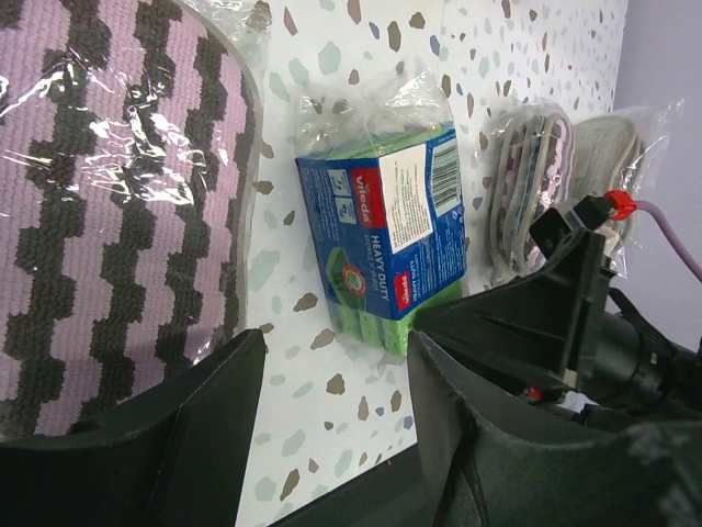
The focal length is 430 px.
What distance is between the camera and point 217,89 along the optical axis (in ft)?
0.491

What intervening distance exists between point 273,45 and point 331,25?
46 millimetres

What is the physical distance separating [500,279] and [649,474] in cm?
43.9

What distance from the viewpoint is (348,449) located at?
314 mm

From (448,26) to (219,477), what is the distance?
349 millimetres

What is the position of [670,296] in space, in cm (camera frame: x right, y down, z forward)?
(49.6, 4.7, 67.1)

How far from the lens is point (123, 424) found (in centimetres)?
7.2

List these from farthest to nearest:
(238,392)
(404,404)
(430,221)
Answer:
(404,404)
(430,221)
(238,392)

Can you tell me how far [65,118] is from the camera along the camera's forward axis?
116mm

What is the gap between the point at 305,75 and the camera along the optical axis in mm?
241

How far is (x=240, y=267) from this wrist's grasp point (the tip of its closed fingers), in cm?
5.0

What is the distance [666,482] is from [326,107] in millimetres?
253

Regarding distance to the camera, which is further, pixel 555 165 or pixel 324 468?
pixel 555 165

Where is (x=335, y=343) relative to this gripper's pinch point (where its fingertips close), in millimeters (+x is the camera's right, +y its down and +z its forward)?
(-7, 27, 141)

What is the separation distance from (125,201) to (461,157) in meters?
0.300

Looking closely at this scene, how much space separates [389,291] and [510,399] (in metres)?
0.140

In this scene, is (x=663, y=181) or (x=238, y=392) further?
(x=663, y=181)

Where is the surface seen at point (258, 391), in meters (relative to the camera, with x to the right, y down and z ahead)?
(-0.033, 0.041, 0.139)

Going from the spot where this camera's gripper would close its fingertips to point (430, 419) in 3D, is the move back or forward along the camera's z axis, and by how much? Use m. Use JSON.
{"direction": "back", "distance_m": 0.044}

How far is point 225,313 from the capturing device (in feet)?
0.530

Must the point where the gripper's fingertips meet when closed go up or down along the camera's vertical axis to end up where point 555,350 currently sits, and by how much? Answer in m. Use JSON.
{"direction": "down", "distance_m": 0.021}

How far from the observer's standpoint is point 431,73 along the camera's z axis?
32.5 centimetres

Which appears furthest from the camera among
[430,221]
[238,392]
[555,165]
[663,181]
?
[663,181]

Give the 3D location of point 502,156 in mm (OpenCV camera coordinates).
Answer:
(138, -105, 406)

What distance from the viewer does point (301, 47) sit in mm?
236

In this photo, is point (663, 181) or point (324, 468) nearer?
point (324, 468)

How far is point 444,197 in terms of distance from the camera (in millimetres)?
242
